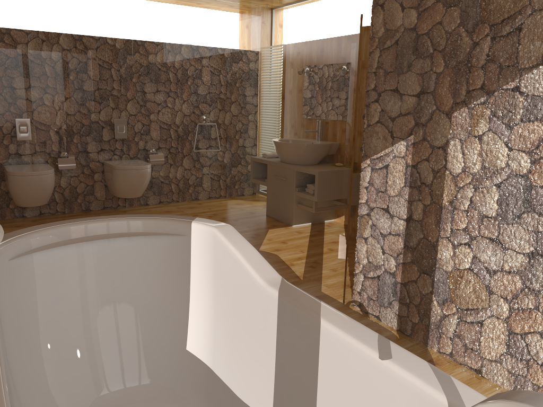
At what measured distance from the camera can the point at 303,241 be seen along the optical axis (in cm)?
396

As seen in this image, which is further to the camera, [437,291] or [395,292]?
[395,292]

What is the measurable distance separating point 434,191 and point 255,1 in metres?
3.80

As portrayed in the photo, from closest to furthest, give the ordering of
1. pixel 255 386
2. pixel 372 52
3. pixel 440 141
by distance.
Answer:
pixel 255 386 < pixel 440 141 < pixel 372 52

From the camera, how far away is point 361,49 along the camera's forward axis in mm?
2421

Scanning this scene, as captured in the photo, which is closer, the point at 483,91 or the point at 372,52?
the point at 483,91

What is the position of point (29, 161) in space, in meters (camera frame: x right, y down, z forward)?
(-2.26, -0.39, 4.39)

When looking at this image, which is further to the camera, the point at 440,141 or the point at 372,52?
the point at 372,52

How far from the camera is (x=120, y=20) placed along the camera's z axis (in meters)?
4.59

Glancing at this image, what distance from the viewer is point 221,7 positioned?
16.8 ft

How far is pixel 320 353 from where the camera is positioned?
123 centimetres

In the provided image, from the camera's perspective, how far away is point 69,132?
453 centimetres

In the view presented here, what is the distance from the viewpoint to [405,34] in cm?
217

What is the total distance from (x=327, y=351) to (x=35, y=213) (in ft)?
13.4

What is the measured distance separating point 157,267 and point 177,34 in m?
3.73

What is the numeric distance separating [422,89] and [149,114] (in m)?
3.44

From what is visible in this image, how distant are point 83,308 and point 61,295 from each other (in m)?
0.10

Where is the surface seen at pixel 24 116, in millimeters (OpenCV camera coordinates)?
(-2262, -793, 4299)

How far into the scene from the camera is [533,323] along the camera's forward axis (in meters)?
1.80

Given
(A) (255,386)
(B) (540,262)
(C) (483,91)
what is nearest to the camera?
(A) (255,386)

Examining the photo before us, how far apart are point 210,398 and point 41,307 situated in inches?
26.2

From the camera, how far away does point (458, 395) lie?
0.92 metres

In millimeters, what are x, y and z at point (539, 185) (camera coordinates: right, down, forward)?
(984, -65, 1730)
